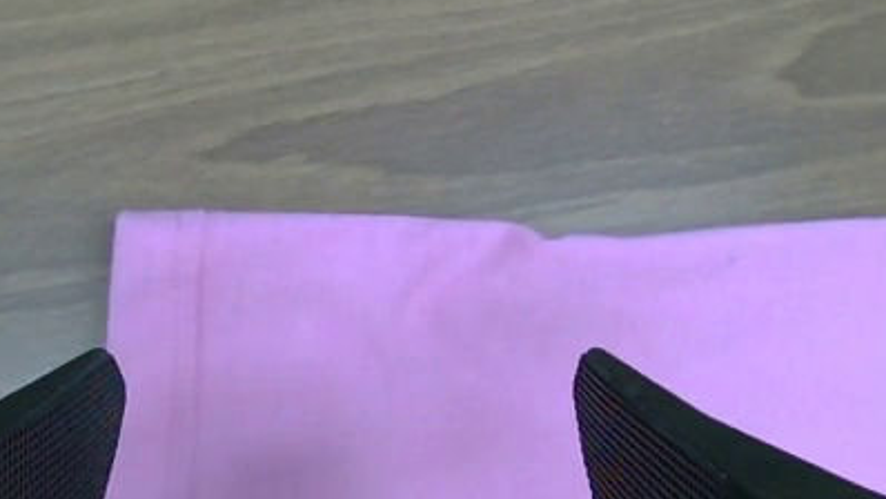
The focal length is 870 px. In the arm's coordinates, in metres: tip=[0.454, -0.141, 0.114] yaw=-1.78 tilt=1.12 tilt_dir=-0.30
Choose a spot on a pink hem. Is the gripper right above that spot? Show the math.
Pink hem: pixel (330, 384)
Spot straight below the gripper: (294, 405)
Offset right in the picture ≈ 0.010 m
Offset up in the picture ≈ 0.005 m
Picture right, in the arm's axes = (cos(yaw), sin(yaw)) = (cos(-1.78), sin(-1.78)) = (-0.208, -0.978)
Picture up, in the arm's axes = (-sin(yaw), cos(yaw)) = (0.978, -0.208)
Move = offset right × picture right + offset up × picture up = 0.010 × (-0.208, -0.978) + 0.005 × (0.978, -0.208) = (0.003, -0.011) m
New position = tip + move = (0.454, -0.141) + (0.003, -0.011) = (0.457, -0.152) m
Length of the move = √(0.003² + (-0.011)²) = 0.011 m
Lined up (within 0.02 m)? 0.011 < 0.02, so yes
